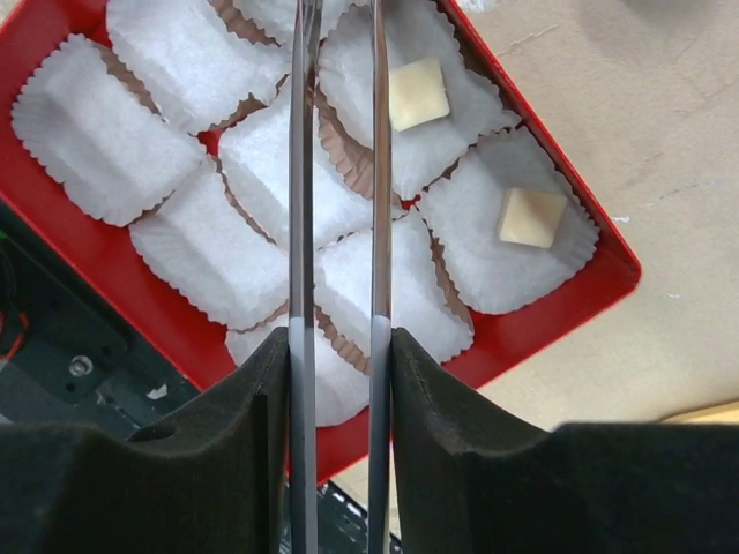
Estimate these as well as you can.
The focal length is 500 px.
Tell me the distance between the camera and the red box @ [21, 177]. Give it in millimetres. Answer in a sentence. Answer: The red box @ [21, 177] has a depth from the camera of 231 mm.
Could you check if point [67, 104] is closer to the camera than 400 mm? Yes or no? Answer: Yes
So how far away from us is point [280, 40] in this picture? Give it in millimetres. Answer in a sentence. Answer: Relative to the camera, point [280, 40] sits at a depth of 225 mm.
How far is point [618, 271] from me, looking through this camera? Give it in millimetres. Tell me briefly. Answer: Measured from the camera, point [618, 271] is 230 mm away.
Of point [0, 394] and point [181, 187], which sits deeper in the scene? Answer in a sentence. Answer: Of point [0, 394] and point [181, 187], the camera is farther from point [0, 394].
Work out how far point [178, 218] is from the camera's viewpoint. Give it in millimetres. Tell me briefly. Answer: Along the camera's viewing axis, point [178, 218] is 272 mm out.
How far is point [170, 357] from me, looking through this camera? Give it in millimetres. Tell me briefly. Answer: From the lens, point [170, 357] is about 242 mm away.
